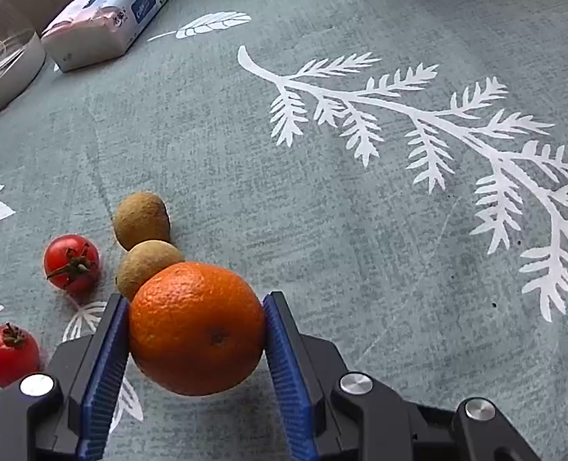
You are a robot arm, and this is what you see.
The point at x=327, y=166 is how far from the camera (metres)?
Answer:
0.183 metres
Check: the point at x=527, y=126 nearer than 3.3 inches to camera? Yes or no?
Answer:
no
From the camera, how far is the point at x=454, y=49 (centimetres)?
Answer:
21.1 centimetres
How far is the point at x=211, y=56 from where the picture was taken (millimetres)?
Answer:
273 millimetres
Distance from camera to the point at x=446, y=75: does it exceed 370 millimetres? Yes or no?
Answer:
no
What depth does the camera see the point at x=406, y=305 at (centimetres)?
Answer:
13.9 centimetres
